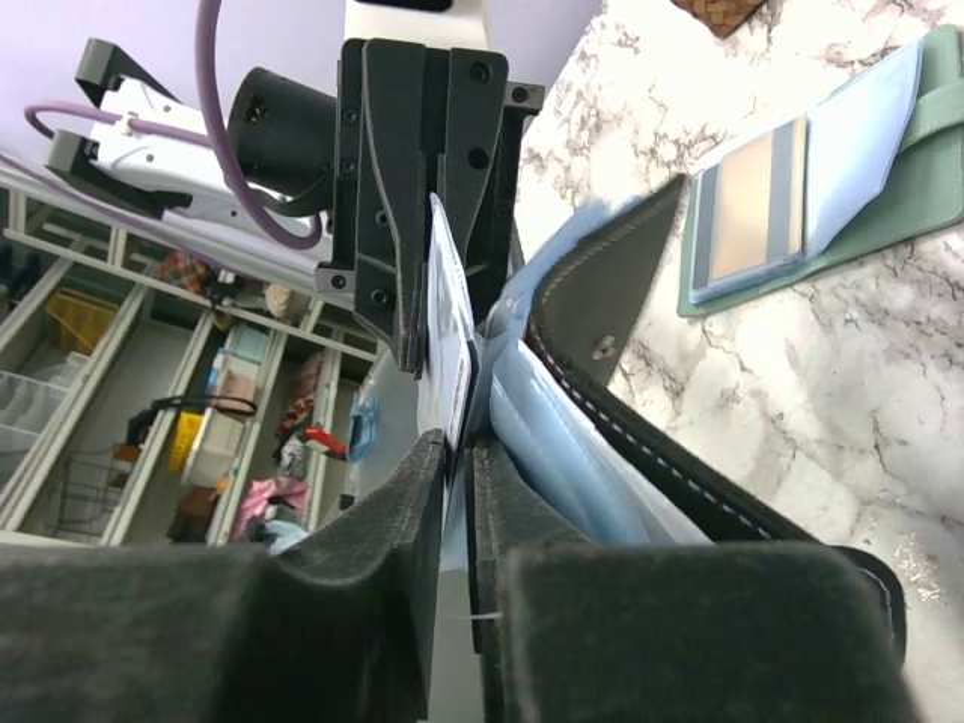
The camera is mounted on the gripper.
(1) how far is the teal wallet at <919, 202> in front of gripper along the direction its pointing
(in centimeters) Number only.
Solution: 13.3
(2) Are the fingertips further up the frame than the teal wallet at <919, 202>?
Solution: no
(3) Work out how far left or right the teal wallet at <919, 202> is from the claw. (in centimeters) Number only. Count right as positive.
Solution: 19.3
